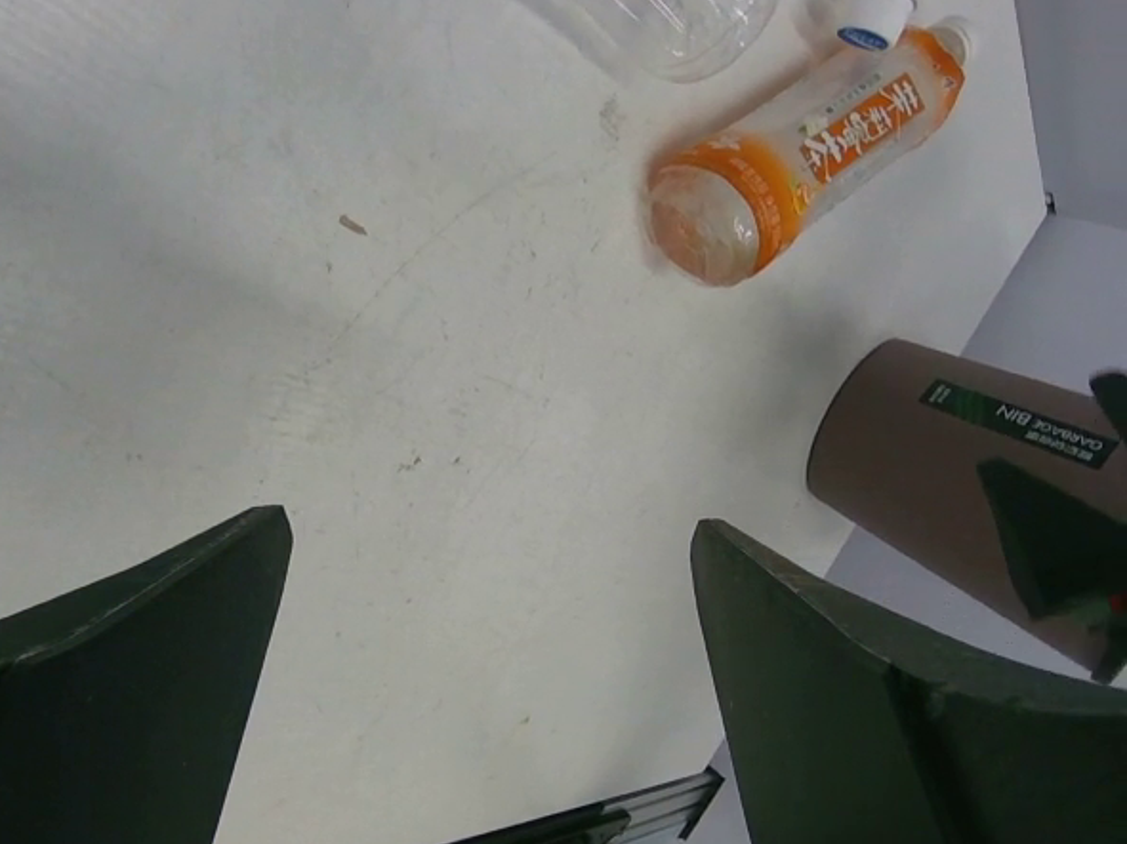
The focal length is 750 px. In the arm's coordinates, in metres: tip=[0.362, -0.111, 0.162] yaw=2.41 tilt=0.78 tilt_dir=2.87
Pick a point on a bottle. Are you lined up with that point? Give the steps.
Bottle: pixel (735, 197)
Spot straight below the gripper: (203, 308)
Error right in the picture ≈ 0.210 m
Error up in the picture ≈ 0.011 m
Picture right, in the arm's axes = (cos(yaw), sin(yaw)) = (cos(2.41), sin(2.41)) = (-0.744, 0.668)
Picture up, in the arm's axes = (-sin(yaw), cos(yaw)) = (-0.668, -0.744)
Move = error right × picture right + error up × picture up = 0.210 × (-0.744, 0.668) + 0.011 × (-0.668, -0.744) = (-0.164, 0.132) m
Target = tip + move = (0.362, -0.111) + (-0.164, 0.132) = (0.198, 0.021) m
Distance to move = √((-0.164)² + 0.132²) = 0.211 m
Lined up (within 0.02 m)? 0.211 ≥ 0.02, so no
